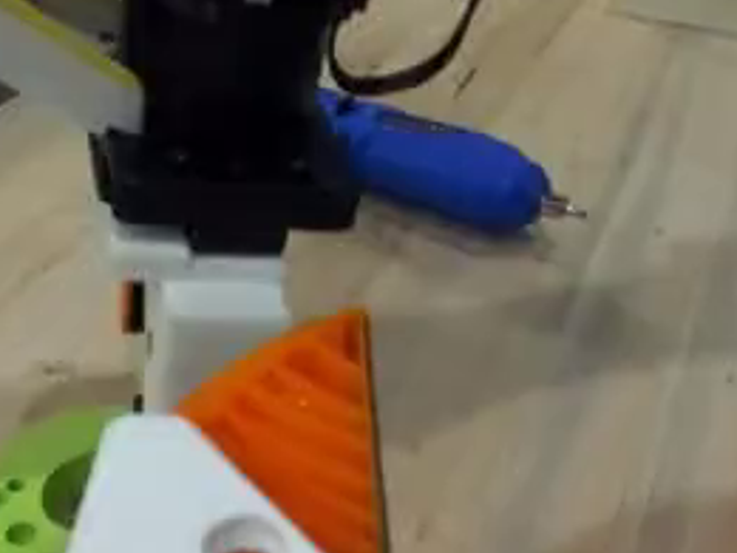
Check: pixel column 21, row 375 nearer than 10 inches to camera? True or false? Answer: false
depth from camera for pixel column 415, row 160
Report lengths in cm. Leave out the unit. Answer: 52.7
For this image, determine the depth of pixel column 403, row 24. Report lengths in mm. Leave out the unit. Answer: 758
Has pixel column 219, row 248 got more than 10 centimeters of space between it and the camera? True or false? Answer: true
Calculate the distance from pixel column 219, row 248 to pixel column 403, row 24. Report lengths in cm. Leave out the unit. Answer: 50.8
